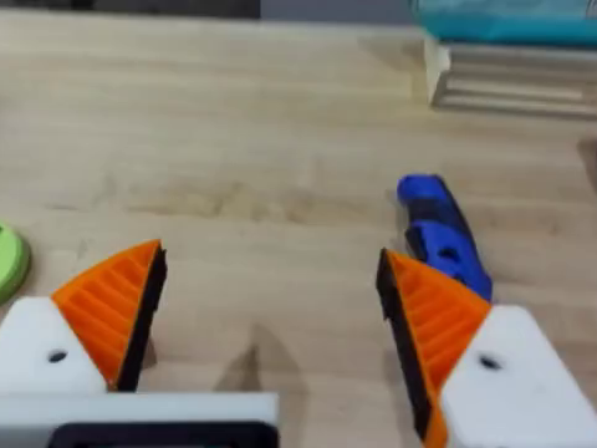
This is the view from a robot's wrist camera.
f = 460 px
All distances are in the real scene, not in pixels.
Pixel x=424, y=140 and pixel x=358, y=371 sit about 25.4 cm from each other.
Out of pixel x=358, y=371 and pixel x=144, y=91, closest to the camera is pixel x=358, y=371.
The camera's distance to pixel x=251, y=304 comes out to 38.2 cm.
